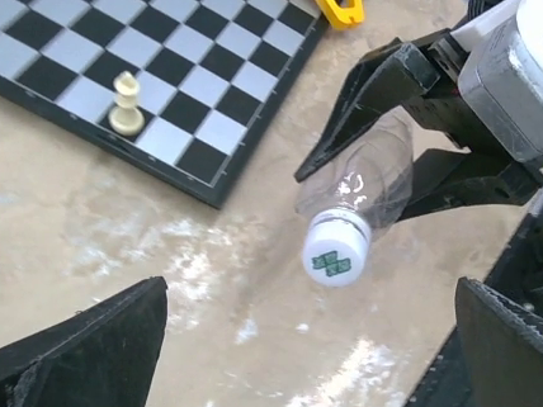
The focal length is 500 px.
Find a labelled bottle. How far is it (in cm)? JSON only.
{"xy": [358, 195], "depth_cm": 24.8}
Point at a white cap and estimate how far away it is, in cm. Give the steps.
Pixel: (338, 237)
Edge pixels: (326, 286), (345, 211)
Size in pixels = sqrt((345 - 326)^2 + (286 - 211)^2) = 77 px
Physical size: about 3.6 cm
Distance = focal length * physical size / size in pixels = 500 * 3.6 / 77 = 23.4 cm
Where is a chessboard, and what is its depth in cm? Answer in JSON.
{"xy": [42, 9], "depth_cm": 42.9}
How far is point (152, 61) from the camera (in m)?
0.447
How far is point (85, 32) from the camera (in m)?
0.434
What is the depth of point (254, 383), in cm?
38.3
